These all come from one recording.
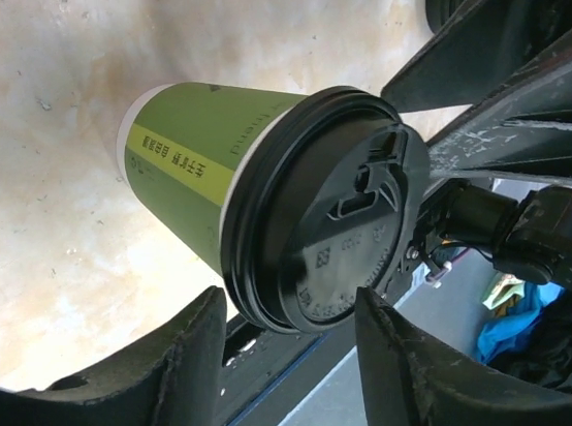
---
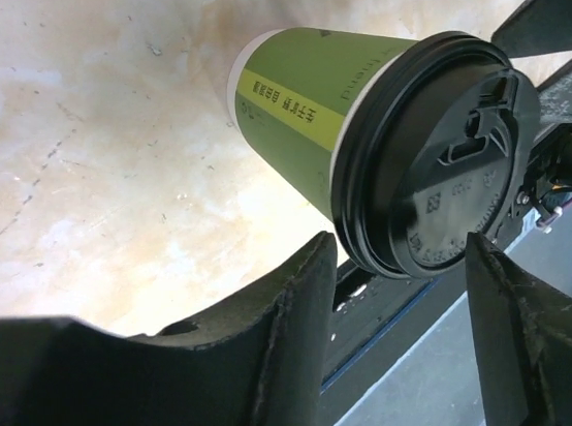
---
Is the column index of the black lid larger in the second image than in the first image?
yes
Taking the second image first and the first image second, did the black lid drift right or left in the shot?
left
